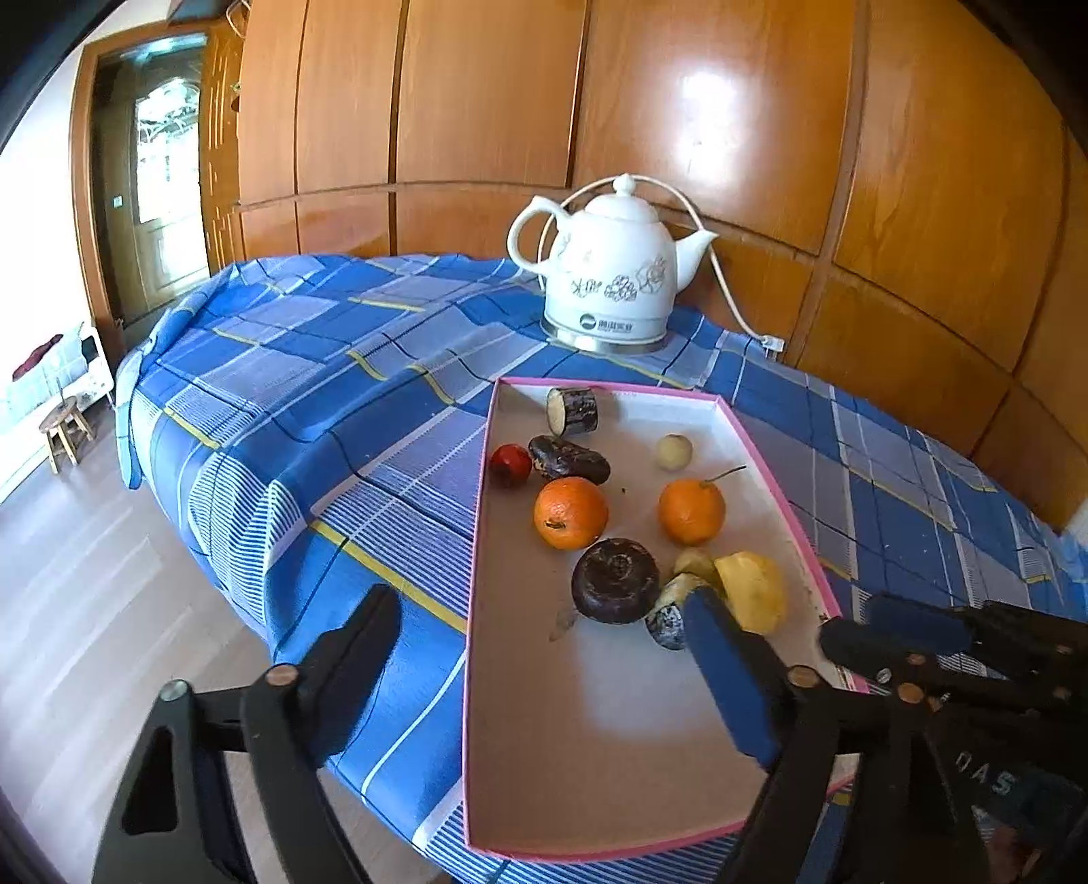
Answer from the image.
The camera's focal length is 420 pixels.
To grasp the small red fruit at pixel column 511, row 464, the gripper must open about 25 mm.
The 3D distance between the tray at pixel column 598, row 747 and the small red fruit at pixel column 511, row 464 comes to 165 mm.
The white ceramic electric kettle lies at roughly 383 mm from the camera.
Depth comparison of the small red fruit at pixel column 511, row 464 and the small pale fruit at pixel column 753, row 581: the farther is the small red fruit.
